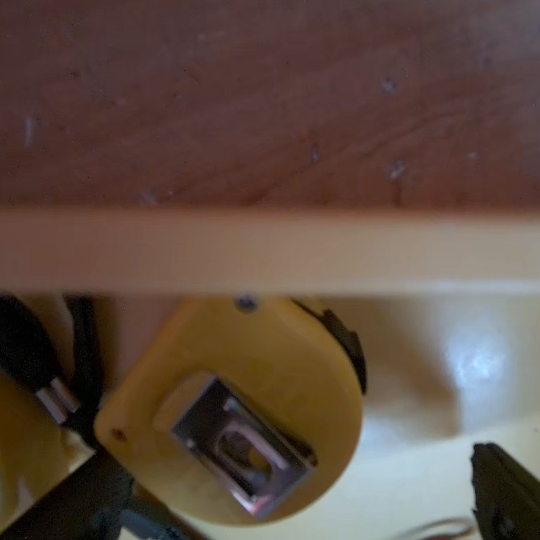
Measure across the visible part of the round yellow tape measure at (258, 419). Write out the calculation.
Real size ~ 5.4 cm
Edge pixels: (153, 339), (336, 478)
Apparent size = sqrt((336 - 153)**2 + (478 - 339)**2) = 230 px
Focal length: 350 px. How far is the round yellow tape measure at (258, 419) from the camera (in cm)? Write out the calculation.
Distance from the camera = focal length * real size / apparent size = 350 * 5.4 / 230 = 8.2 cm
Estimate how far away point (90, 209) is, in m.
0.094
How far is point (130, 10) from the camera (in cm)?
8.2
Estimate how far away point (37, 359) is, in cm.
9.7
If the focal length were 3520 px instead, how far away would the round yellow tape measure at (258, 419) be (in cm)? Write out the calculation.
Distance from the camera = focal length * real size / apparent size = 3520 * 5.4 / 230 = 82.6 cm
